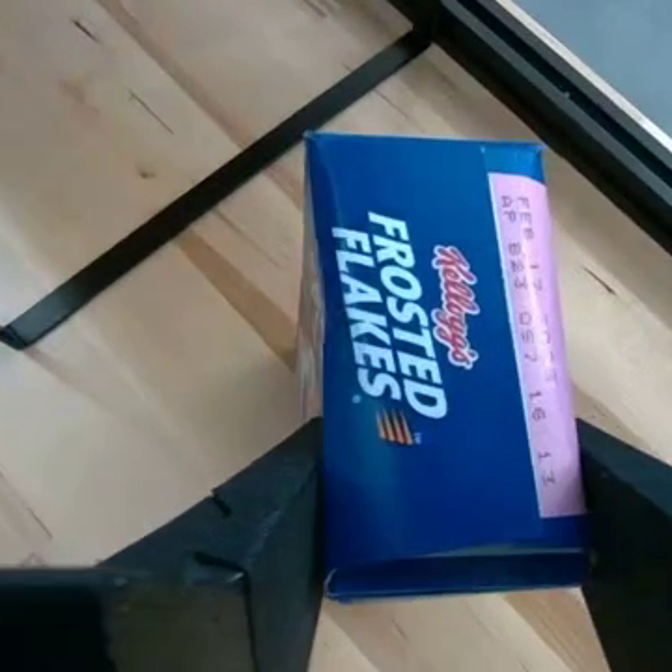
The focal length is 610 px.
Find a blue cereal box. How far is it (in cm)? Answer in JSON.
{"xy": [434, 374], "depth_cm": 8.5}
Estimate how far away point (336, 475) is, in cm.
8.0
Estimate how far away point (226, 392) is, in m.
0.209
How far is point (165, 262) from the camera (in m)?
0.220
